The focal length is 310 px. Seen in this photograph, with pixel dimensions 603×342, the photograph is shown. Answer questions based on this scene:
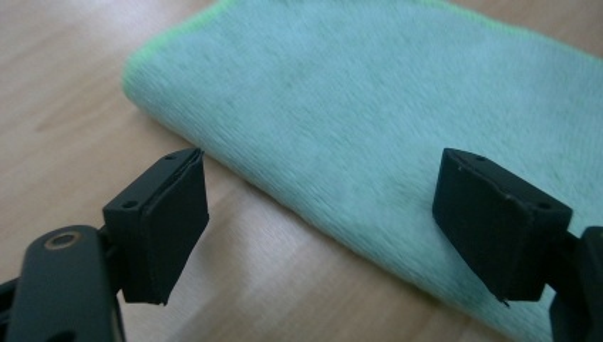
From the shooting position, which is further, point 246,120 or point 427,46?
point 427,46

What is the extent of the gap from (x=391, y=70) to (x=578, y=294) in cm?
9.6

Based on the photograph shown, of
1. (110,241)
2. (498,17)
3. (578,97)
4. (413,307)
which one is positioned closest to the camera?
(110,241)

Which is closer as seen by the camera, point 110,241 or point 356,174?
point 110,241

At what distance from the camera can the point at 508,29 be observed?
0.15m

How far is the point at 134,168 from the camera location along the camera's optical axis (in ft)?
0.40

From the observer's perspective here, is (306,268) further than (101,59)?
No

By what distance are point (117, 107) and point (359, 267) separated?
0.12 metres

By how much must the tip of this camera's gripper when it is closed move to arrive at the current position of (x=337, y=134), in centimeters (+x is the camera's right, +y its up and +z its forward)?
(0.8, 0.8, 0.1)

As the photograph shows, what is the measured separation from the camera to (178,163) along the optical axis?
0.275 feet

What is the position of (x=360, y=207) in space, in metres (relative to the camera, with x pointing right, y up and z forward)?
(0.020, -0.012, 0.105)

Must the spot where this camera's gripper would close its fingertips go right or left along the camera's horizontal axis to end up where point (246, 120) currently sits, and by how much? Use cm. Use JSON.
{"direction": "left", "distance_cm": 2.4}

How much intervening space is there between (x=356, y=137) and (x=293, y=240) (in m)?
0.04

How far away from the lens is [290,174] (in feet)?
0.37

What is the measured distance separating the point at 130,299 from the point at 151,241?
1.5 centimetres

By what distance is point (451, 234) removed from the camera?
3.48 inches

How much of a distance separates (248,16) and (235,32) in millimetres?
13

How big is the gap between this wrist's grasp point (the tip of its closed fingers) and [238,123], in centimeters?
3.2

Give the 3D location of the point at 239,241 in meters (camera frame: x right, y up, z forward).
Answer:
(-0.022, -0.025, 0.110)

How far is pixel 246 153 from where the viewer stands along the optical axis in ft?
0.38

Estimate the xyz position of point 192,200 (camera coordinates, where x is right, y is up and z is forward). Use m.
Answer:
(-0.030, -0.008, 0.086)

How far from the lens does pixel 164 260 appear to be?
7.2cm

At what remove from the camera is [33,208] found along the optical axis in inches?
4.56

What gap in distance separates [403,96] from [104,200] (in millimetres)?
121

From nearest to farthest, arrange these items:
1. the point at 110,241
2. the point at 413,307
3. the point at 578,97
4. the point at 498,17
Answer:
the point at 110,241
the point at 413,307
the point at 578,97
the point at 498,17

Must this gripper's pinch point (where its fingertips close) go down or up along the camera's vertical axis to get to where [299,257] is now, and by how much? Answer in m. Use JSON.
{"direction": "down", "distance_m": 0.034}

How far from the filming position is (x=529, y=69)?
0.14 metres
